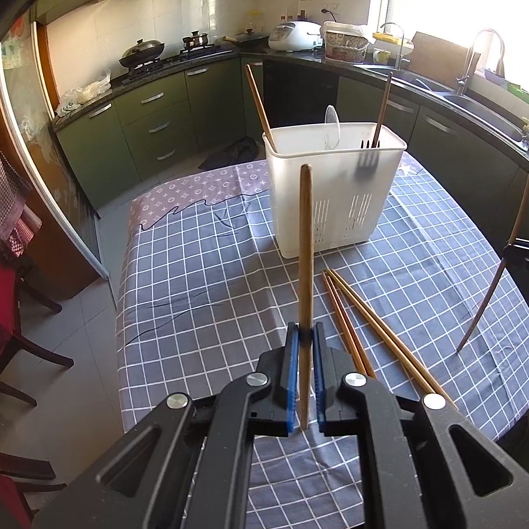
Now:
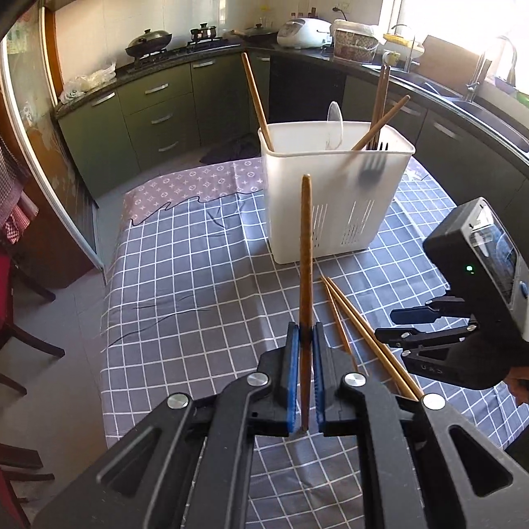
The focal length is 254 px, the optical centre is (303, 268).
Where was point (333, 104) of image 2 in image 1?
[330, 107]
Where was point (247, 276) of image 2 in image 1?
[257, 271]
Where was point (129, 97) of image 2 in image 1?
[126, 108]
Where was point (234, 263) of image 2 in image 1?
[243, 260]
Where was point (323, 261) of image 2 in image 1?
[327, 254]
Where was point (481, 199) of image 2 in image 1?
moved
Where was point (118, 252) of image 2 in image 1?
[129, 256]
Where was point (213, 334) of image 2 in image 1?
[227, 327]
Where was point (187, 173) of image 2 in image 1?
[192, 178]
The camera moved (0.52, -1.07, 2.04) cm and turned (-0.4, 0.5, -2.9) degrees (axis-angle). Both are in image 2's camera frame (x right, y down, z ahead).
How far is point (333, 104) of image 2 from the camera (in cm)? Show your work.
Match in image 1: (330, 107)
Lens distortion: too large to triangulate
Depth ≈ 19.8 cm
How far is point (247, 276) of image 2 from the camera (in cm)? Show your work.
Match in image 1: (257, 271)
Lens distortion: small
Without the rotation = (257, 271) rotated by (0.4, -0.5, 2.9) degrees = (255, 267)
Parallax in y = 267 − 276 = -9 px, too small to triangulate
Depth ≈ 30.0 cm
